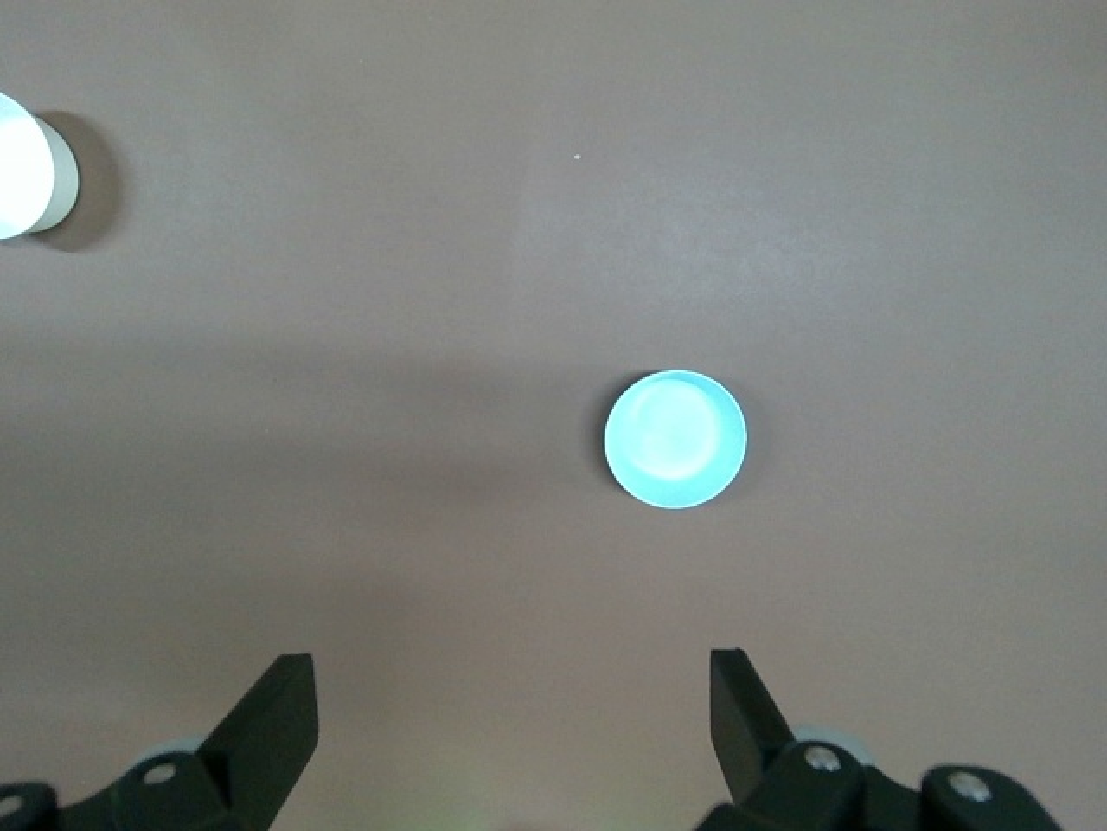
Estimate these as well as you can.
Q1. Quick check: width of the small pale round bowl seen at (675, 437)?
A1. Approximately 0.120 metres.

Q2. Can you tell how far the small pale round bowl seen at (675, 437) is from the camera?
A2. Approximately 0.595 metres.

